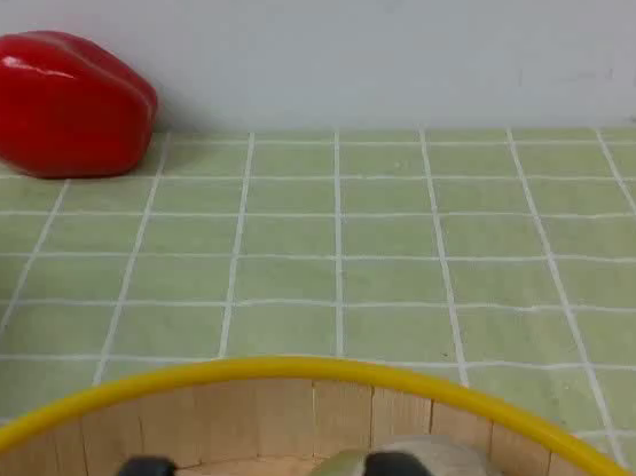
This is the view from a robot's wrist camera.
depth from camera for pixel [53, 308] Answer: 439 mm.
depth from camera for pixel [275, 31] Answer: 568 mm.
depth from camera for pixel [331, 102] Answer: 591 mm.
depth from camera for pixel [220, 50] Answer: 574 mm.
